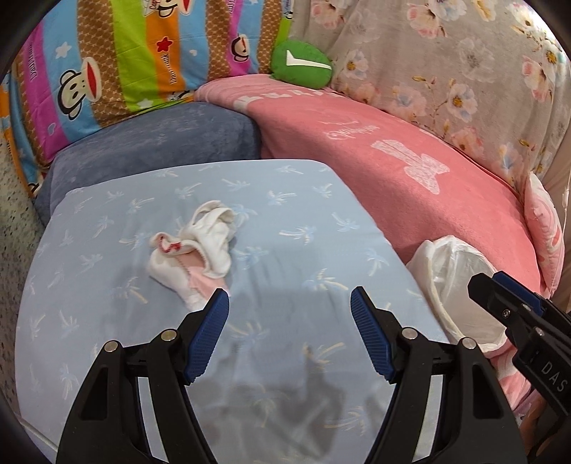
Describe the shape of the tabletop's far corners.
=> The far corners of the tabletop are rounded.
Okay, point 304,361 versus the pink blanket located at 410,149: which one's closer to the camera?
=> Pretty sure it's point 304,361.
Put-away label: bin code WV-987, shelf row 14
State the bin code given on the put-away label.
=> Bin code WV-987
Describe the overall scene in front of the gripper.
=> A table with a pale, patterned cover stands in the middle, with a few crumpled cloth-like items lying on it. Behind and beside it are padded seats, one of them draped in pink fabric, with colourful and floral fabrics hanging behind. An open white container sits to the right of the table, and black gripper parts reach in from the bottom and right edges.
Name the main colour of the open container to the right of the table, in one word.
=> White
